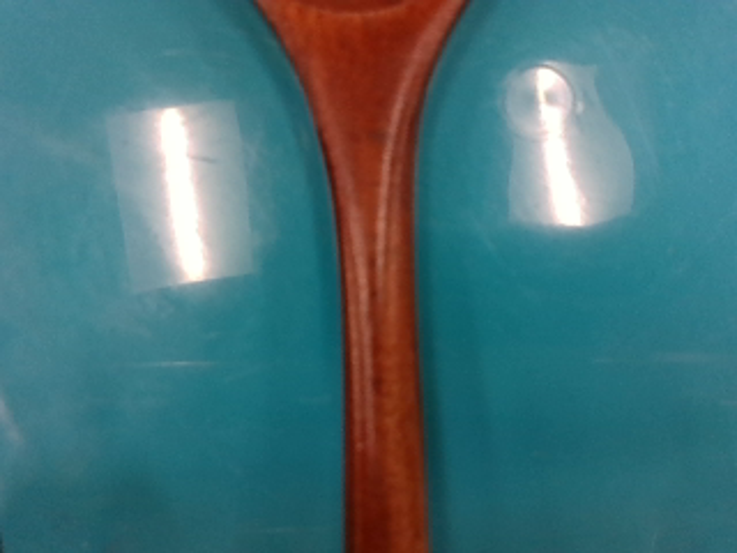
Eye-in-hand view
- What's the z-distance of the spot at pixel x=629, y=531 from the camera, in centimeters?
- Roughly 8.5cm.
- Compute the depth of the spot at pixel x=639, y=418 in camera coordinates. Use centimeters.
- I'd say 8.6cm.
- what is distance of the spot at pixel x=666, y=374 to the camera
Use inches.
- Approximately 3.4in.
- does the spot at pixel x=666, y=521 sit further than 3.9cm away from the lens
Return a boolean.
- true
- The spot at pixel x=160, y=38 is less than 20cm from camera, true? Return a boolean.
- true
